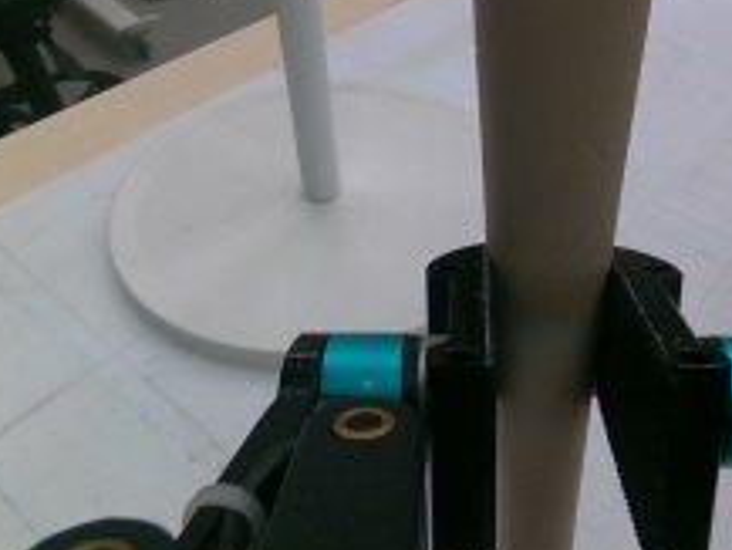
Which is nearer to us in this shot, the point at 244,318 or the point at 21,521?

The point at 21,521.

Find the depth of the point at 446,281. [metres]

0.10 metres.

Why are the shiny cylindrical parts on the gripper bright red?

They aren't red; the shiny cylindrical parts on the gripper are teal.

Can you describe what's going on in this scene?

A black gripper with shiny teal parts is holding a beige, rod-like object upright between its jaws. Behind it, a white pole on a round base stands on a pale surface with faint lines. A light wood-coloured edge and some dark, blurry shapes show in the top left corner.

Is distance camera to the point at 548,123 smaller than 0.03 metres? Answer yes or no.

No.

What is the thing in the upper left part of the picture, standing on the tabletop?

It is a round white base with a thin white pole rising from it, like the bottom of a stand.

